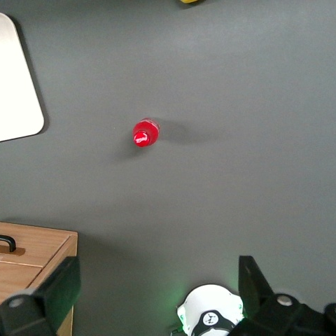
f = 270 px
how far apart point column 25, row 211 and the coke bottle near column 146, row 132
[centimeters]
43.1 centimeters
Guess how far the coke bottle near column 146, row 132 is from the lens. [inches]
18.8 inches
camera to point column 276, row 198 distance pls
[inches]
27.2 inches
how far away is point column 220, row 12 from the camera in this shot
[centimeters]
58.3 centimeters
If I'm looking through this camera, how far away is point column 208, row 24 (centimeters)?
58.9 centimeters
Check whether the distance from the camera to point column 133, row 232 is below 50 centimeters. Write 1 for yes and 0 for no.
0
